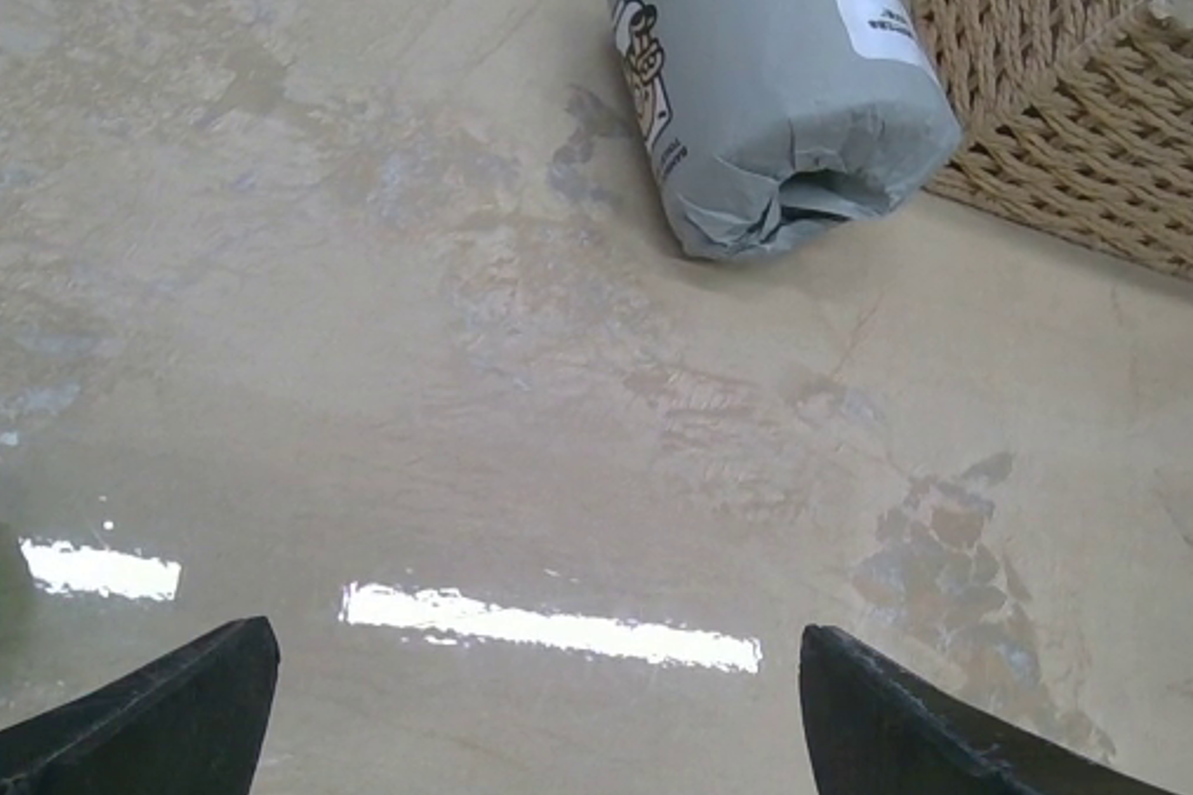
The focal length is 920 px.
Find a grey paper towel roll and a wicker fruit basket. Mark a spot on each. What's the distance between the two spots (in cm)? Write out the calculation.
Grey paper towel roll: pixel (791, 109), depth ≈ 31.5 cm
Wicker fruit basket: pixel (1151, 142), depth ≈ 40.7 cm
Difference in the image plane ≈ 18.5 cm
Depth difference = 40.7 - 31.5 = 9.2 cm
Distance = √(difference in the image plane² + depth difference²) = √(18.5² + 9.2²) = 20.7 cm
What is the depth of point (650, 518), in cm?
36.2
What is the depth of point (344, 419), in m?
0.33
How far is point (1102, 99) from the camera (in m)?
0.39
